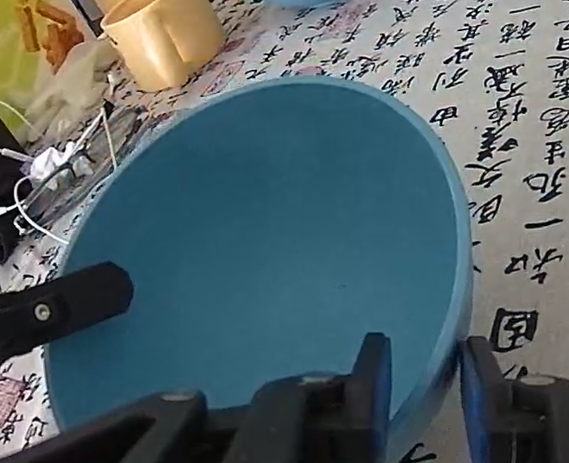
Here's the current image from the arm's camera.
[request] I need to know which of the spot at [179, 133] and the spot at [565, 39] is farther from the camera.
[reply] The spot at [565, 39].
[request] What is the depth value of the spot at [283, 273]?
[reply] Around 212 millimeters.
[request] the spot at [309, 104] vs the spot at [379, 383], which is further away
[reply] The spot at [309, 104].
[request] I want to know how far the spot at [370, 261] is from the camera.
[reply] Around 192 millimeters.
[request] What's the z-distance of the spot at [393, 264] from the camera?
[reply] Around 185 millimeters.
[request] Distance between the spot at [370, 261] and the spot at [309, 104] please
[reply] Around 50 millimeters.
